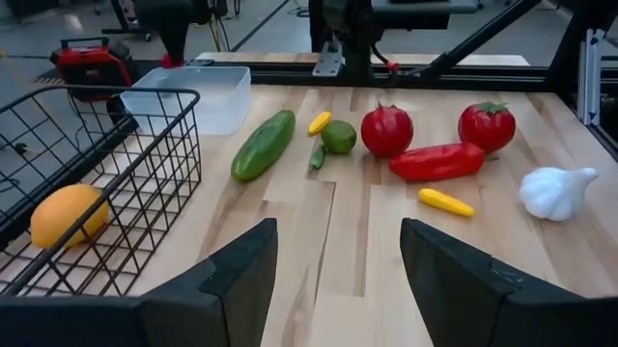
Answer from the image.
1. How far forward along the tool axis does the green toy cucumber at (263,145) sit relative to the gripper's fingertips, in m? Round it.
Approximately 0.32 meters.
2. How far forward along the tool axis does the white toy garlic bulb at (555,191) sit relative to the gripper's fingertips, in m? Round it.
Approximately 0.20 meters.
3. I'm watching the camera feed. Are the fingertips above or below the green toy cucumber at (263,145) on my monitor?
The fingertips appear below the green toy cucumber at (263,145) in the image.
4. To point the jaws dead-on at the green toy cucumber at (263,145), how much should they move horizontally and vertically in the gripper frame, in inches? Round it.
Go 3 inches to the left and 2 inches down.
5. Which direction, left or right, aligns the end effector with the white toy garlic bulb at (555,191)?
Right, judging by the image.
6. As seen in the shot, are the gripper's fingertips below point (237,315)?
No.
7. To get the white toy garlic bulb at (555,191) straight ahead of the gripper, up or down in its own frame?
It's down in the gripper's frame.
